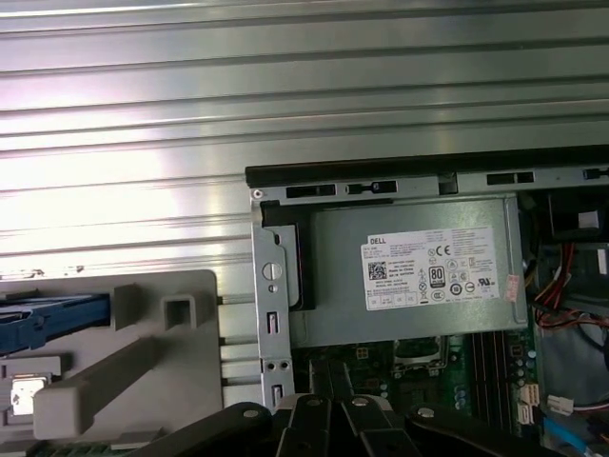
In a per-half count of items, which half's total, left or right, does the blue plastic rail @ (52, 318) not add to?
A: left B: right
B
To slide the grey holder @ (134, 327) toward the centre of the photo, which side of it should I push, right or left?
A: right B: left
B
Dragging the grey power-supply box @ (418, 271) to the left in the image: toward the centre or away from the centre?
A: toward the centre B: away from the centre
A
